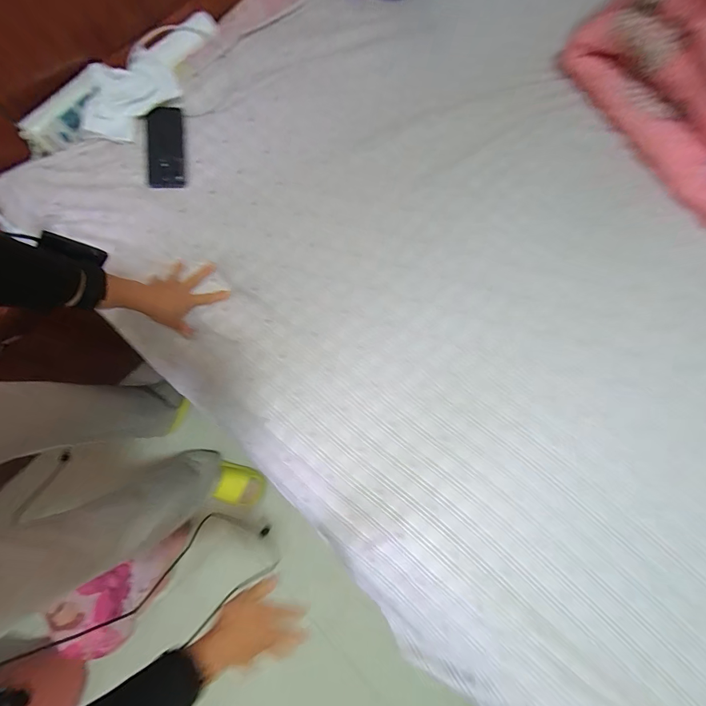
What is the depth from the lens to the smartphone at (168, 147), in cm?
64.0
